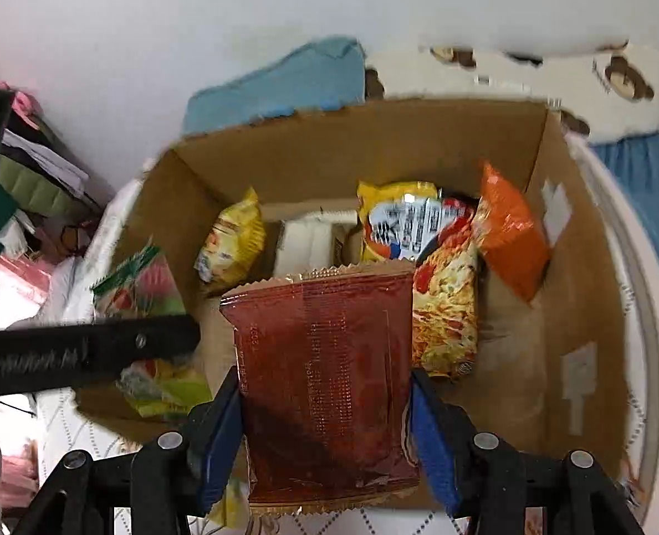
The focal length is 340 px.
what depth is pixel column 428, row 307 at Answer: 25.4 cm
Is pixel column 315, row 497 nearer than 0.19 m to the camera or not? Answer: yes
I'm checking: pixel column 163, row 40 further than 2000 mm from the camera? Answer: no
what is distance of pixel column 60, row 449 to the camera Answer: 34.3 cm
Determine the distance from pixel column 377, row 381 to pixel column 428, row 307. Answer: 16.7 cm
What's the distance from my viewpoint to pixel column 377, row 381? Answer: 9.9 cm
